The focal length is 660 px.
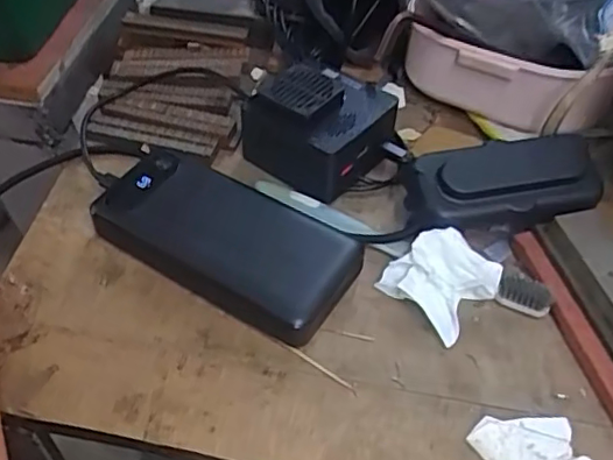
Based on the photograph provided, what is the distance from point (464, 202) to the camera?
1.262 feet

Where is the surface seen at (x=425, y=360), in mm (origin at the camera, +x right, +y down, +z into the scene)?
(62, 69, 360)

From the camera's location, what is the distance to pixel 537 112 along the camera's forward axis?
1.494 feet

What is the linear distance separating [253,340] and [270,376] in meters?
0.025

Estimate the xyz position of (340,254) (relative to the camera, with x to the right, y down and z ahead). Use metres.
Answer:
(0.018, 0.014, 0.371)

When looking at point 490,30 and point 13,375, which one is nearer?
point 13,375

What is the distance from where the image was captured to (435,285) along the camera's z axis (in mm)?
376

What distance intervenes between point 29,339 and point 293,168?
190 millimetres

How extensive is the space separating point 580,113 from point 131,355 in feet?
1.011

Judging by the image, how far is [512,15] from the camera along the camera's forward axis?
445mm

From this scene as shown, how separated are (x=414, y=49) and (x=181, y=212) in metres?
0.202

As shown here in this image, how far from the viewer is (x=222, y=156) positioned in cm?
46.4

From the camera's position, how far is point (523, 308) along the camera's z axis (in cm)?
37.8

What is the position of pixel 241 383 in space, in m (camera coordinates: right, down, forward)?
(-0.035, 0.081, 0.347)

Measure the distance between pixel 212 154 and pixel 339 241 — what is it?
133mm

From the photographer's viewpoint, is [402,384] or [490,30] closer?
[402,384]

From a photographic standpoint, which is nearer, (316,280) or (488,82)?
(316,280)

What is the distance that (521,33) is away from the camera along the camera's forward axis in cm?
45.9

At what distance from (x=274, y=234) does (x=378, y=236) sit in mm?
64

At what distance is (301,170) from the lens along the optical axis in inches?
16.50

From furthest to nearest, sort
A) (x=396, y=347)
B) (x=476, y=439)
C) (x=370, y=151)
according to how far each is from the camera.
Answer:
1. (x=370, y=151)
2. (x=396, y=347)
3. (x=476, y=439)

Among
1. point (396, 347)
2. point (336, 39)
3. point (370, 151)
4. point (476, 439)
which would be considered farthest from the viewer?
point (336, 39)

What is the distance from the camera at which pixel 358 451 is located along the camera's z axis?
0.327 meters
